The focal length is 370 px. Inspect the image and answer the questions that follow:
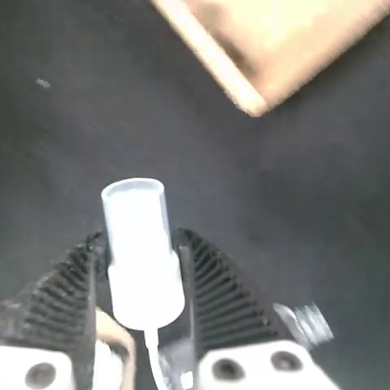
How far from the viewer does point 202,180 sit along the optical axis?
219 millimetres

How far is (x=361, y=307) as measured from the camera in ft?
0.873

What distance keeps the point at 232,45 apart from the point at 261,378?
0.162 meters

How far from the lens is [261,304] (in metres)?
0.097

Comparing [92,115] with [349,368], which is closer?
[92,115]

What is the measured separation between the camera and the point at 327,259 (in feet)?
0.815

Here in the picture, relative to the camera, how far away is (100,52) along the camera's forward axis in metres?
0.188

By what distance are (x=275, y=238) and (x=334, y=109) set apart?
8.4 cm

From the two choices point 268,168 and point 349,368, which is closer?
point 268,168

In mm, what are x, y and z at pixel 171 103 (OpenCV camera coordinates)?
(-13, -50, 200)

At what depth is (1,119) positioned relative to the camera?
198 millimetres

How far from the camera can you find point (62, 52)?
186 mm

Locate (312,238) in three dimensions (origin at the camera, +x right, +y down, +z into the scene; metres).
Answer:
(0.074, 0.027, 0.241)

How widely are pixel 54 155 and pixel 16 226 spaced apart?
0.054 metres

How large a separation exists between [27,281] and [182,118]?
0.150 m

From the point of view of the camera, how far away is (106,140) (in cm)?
20.6

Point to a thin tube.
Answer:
(150, 345)
